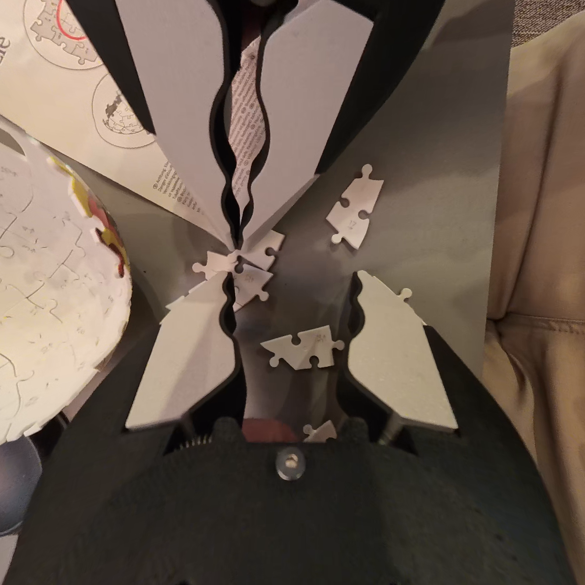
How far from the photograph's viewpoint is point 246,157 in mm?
145

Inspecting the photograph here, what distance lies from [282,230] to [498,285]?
0.562 feet

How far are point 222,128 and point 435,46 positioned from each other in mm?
141

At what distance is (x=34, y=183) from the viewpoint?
0.385ft

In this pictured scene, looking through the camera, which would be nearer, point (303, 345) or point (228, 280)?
point (228, 280)

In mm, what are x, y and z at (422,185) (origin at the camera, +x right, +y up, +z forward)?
(75, 62, 142)

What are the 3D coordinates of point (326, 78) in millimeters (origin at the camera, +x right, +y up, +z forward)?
(10, 60, 69)

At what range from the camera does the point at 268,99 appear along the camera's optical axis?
73 millimetres

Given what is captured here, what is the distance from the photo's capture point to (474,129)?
140 millimetres

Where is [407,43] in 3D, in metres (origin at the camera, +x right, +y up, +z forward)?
(0.029, 0.063, 0.063)

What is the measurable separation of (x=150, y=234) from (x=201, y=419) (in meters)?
0.124

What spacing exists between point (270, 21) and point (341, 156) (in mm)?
87

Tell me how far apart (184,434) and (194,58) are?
9.9cm

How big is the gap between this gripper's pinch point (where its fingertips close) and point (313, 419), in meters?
0.087

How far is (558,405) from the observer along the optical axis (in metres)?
0.156

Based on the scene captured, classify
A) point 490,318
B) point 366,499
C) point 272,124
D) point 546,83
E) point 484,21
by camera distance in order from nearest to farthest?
point 366,499 < point 272,124 < point 484,21 < point 546,83 < point 490,318

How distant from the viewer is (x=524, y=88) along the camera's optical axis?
17.0cm

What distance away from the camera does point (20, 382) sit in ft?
0.416

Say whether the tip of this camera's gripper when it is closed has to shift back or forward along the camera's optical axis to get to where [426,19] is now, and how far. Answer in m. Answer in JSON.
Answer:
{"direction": "back", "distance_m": 0.084}

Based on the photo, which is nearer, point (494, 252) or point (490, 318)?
point (494, 252)

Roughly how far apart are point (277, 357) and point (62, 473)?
0.329 ft

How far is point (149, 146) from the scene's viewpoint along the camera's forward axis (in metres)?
0.145

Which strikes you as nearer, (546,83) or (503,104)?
(503,104)

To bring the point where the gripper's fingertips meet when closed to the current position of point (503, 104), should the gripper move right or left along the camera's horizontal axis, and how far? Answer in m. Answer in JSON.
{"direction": "right", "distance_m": 0.119}

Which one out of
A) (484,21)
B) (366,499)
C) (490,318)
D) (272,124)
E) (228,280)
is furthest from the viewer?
(490,318)

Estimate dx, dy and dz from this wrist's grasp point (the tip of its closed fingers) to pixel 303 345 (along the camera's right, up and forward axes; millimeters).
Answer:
(6, -41, 2)

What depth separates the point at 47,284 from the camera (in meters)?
0.145
